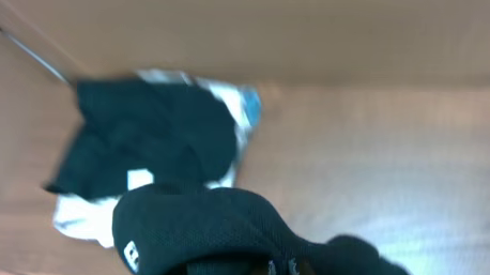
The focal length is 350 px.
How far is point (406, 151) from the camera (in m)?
0.582
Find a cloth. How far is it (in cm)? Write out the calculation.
Location: (83, 210)
Edge pixels: (77, 136), (232, 185)
Apparent size = √((232 − 77)² + (185 − 136)²) = 163 px
True size ≈ 25.6 cm
Depth = focal length × true size / apparent size = 350 × 25.6 / 163 = 55.0 cm
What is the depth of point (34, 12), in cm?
51.9
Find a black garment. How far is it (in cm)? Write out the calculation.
Location: (157, 126)
Edge pixels: (72, 141), (234, 132)
Apparent size = √((234 − 72)² + (141 − 132)²) = 162 px
True size ≈ 25.8 cm
Depth = focal length × true size / apparent size = 350 × 25.8 / 162 = 55.7 cm
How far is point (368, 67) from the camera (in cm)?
60.1
